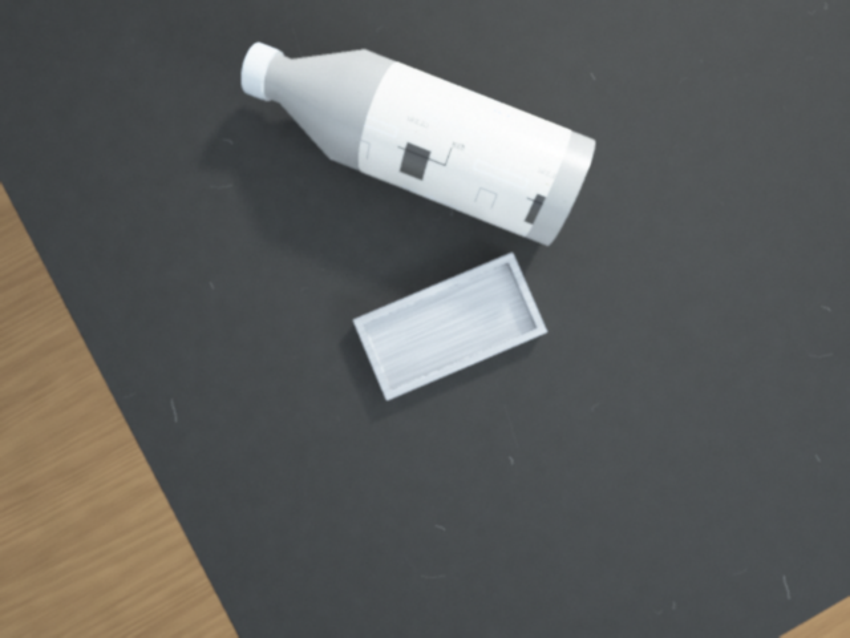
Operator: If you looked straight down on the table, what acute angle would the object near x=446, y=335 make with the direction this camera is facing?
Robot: 69 deg
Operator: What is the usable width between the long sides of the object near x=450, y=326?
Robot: 4.5 cm
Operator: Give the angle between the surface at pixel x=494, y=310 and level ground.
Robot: 0 deg
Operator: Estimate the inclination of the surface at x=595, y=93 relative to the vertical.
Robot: 90 deg
